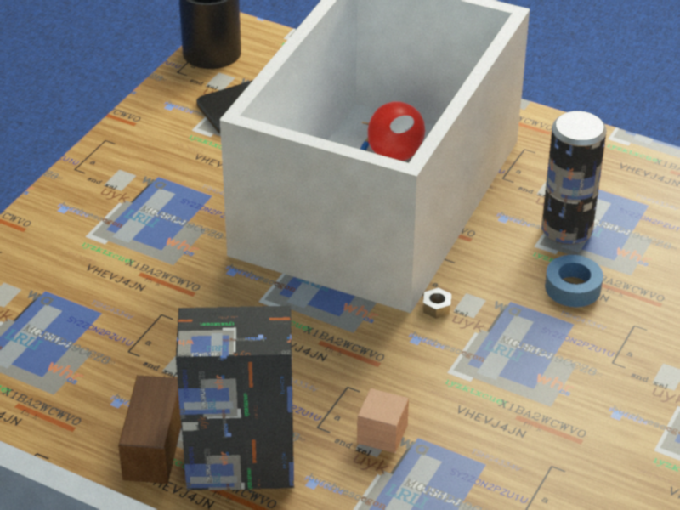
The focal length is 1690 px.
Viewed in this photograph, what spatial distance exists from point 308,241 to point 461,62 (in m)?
0.293

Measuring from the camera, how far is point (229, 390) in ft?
4.539

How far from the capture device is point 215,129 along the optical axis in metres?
1.853

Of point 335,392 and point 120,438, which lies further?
point 335,392

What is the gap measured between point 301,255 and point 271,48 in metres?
0.406

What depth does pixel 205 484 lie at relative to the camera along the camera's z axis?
1.459 metres

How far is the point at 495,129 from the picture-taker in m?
1.738

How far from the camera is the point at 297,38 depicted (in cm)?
168.6

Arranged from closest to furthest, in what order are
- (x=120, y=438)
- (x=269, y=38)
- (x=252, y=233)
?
(x=120, y=438) < (x=252, y=233) < (x=269, y=38)

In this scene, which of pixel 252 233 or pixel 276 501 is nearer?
pixel 276 501

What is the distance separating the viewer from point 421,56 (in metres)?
1.806

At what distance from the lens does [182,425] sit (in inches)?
55.47

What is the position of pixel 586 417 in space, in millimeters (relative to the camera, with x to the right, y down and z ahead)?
(224, 148, 1531)

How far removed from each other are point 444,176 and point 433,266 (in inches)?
4.04

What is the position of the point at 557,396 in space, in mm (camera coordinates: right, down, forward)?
(200, 130, 1551)

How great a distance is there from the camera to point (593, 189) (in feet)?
5.470

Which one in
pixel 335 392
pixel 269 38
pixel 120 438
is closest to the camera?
pixel 120 438

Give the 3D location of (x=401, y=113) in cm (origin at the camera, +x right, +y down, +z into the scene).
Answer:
(6.5, -14.8, 176.8)

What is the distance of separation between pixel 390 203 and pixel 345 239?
75mm

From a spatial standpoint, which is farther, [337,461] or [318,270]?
[318,270]

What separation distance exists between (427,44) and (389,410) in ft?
1.560

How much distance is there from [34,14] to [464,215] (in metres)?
1.981

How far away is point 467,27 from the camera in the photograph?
1758 mm
